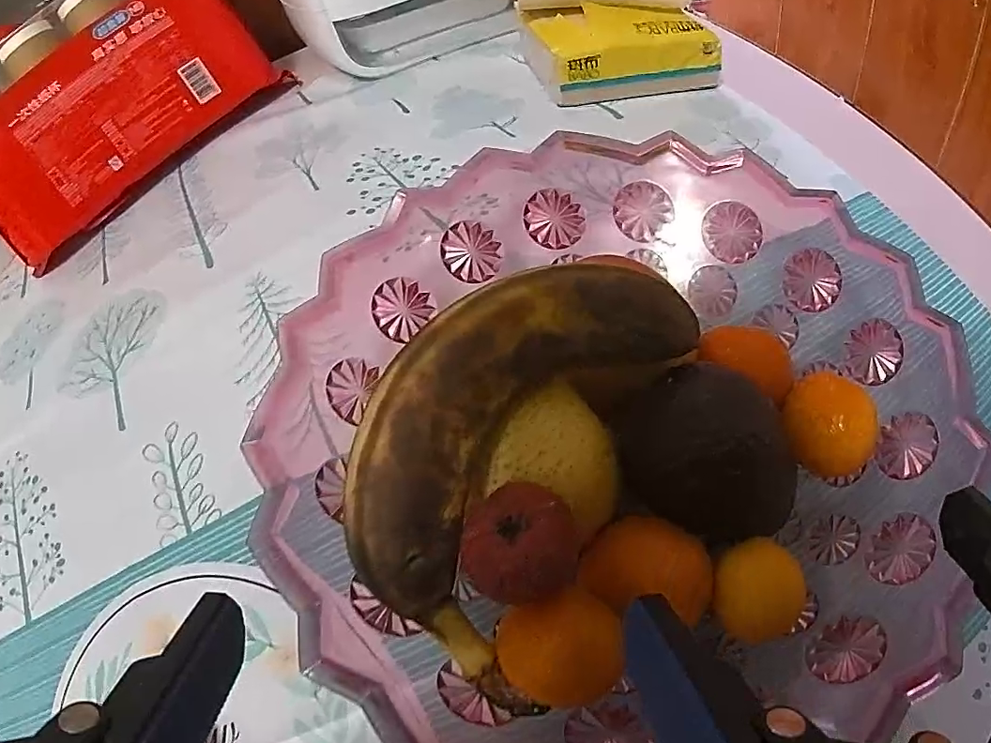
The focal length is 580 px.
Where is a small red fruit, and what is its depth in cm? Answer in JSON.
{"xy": [520, 545], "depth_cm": 14.4}
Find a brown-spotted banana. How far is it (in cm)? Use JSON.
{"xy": [561, 321], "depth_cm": 15.1}
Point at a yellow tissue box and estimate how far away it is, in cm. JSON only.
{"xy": [593, 50], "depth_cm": 31.2}
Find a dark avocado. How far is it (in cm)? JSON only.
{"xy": [702, 444], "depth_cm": 16.0}
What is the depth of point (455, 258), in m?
0.248
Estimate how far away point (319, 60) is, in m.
0.481
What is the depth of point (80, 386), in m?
0.340
